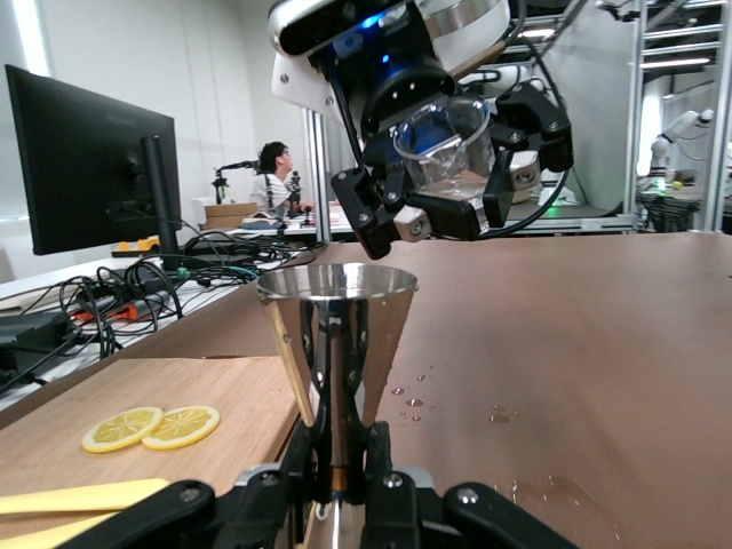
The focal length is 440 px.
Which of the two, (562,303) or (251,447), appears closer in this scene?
(251,447)

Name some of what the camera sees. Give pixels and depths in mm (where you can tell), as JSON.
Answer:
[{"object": "clear glass beaker", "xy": [445, 146]}, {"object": "steel double-cone jigger", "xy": [334, 332], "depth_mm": 111}]

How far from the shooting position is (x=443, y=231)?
0.862ft

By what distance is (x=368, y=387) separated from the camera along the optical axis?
122 mm

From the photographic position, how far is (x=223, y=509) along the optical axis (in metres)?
0.112

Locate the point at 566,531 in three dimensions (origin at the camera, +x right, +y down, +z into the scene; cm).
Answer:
(11.3, 14.5, 25.2)

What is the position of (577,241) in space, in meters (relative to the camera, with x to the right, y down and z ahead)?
(0.603, -0.109, 1.287)

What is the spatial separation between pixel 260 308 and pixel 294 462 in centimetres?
66.1

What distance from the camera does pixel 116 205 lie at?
0.973 meters

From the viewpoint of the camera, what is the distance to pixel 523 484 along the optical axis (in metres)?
0.293

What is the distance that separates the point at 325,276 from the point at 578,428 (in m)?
0.297

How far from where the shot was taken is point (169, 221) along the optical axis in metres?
1.045

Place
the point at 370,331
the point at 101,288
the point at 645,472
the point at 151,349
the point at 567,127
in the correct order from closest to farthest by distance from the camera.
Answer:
the point at 370,331 < the point at 567,127 < the point at 645,472 < the point at 151,349 < the point at 101,288

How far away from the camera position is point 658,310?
0.628 metres

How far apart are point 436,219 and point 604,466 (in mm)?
212

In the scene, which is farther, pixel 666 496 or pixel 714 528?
pixel 666 496

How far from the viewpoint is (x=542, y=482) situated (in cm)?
29.4

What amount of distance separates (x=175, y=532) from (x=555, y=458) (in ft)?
0.948
